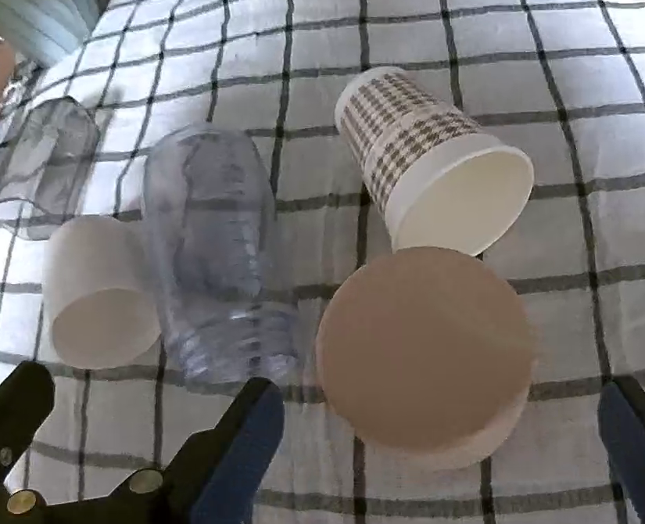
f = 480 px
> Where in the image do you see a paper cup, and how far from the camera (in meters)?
x=426, y=155, 0.19 m
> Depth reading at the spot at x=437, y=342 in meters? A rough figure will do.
~0.12 m.
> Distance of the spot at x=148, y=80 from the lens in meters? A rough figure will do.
~0.37 m.
